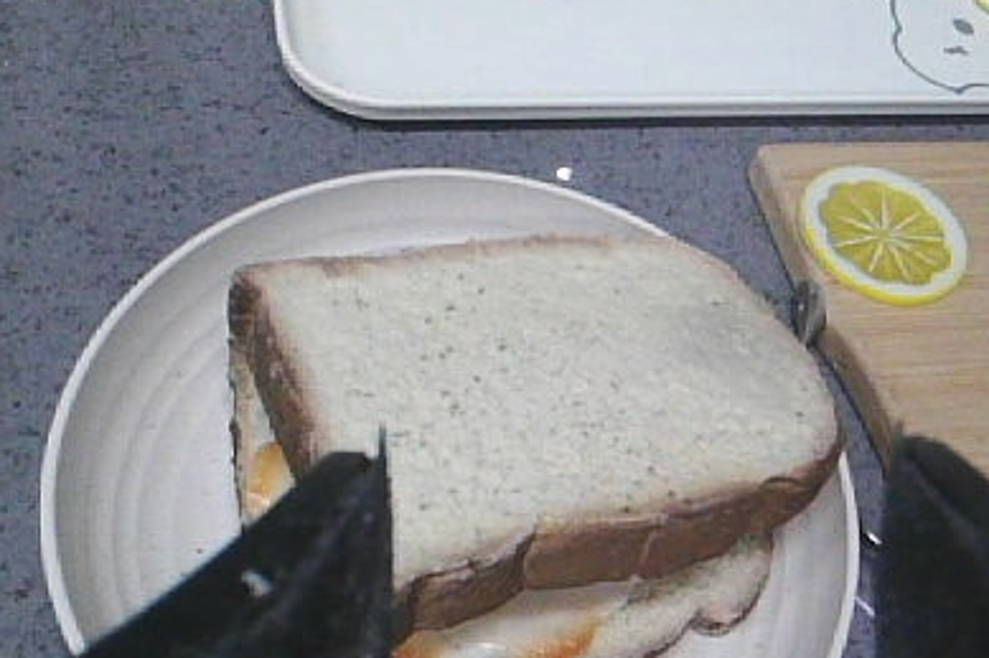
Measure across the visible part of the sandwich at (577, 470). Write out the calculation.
Physical size ~ 14.6 cm
Opposite edges: (240, 503), (840, 446)
Size in pixels = sqrt((840 - 240)**2 + (503 - 446)**2) = 603 px
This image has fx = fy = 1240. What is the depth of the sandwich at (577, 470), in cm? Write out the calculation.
Depth = focal length * physical size / size in pixels = 1240 * 14.6 / 603 = 30.0 cm
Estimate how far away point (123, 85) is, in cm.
40.3
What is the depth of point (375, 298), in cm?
31.0
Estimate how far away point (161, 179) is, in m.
0.380
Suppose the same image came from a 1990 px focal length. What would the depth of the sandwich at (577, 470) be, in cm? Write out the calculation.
Depth = focal length * physical size / size in pixels = 1990 * 14.6 / 603 = 48.2 cm
